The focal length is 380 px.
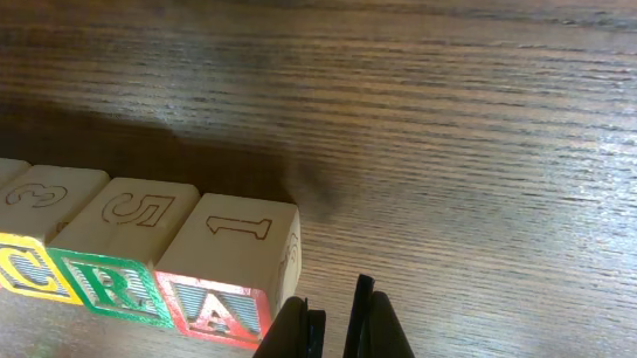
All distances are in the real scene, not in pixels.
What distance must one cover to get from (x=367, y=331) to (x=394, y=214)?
0.137 ft

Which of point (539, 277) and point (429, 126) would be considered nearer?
point (429, 126)

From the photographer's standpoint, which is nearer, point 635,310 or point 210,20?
point 210,20

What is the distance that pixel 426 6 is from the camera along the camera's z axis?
0.241 feet

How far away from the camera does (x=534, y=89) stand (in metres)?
0.079

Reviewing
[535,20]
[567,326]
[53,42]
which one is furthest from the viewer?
[567,326]

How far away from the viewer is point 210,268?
0.092 meters

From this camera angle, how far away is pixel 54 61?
98mm

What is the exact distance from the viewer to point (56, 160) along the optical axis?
0.397 ft

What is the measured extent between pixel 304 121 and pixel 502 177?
0.050m

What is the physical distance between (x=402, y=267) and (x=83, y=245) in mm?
91

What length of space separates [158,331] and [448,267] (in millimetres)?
144

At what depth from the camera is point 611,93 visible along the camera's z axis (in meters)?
0.076

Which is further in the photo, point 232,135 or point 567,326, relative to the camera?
point 567,326

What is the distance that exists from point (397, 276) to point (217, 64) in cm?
8.4

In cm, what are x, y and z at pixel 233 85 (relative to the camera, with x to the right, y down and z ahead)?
(-2.1, -2.3, 9.2)

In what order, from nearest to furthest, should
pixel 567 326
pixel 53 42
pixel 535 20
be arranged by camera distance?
pixel 535 20, pixel 53 42, pixel 567 326

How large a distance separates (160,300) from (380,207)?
0.064 metres

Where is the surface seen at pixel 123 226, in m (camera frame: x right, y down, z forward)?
(-0.053, 0.013, 0.101)

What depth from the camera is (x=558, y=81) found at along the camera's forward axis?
0.077 metres

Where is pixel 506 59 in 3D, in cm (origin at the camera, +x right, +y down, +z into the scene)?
(3.8, -2.4, 7.6)

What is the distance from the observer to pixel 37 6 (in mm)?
89

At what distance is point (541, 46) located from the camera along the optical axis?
74mm
